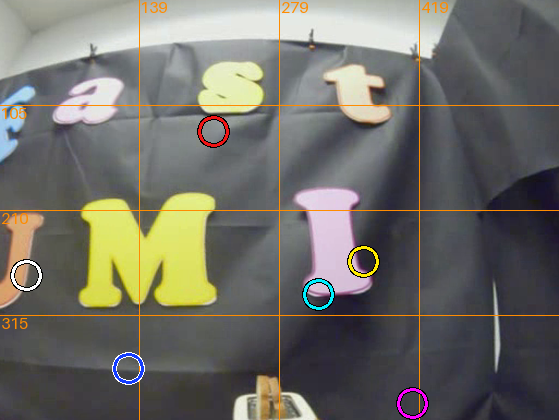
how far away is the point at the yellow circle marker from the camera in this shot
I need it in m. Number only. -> 0.833
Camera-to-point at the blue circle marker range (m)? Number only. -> 0.671
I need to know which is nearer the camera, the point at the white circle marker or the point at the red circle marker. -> point at the white circle marker
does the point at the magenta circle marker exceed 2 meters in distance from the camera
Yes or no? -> no
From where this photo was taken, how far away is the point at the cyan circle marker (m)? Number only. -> 0.788
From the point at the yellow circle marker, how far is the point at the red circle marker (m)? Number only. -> 0.586
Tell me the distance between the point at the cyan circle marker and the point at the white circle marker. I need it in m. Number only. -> 0.766
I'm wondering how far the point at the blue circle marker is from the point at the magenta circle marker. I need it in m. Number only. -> 0.698
